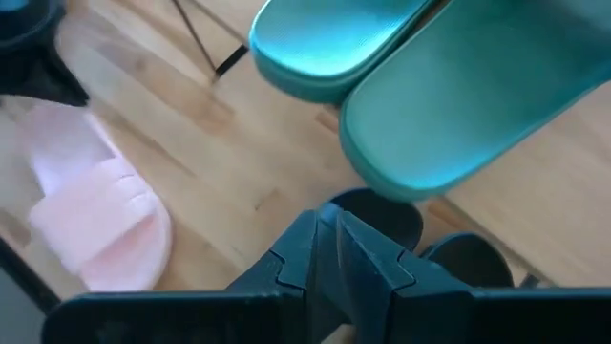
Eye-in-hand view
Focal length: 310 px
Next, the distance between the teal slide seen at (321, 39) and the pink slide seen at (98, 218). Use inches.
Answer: Around 13 in.
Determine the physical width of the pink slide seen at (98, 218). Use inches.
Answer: Around 5 in, I'd say.
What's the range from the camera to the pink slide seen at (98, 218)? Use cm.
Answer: It's 35 cm away.
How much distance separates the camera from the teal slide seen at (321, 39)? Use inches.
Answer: 7 in, roughly.
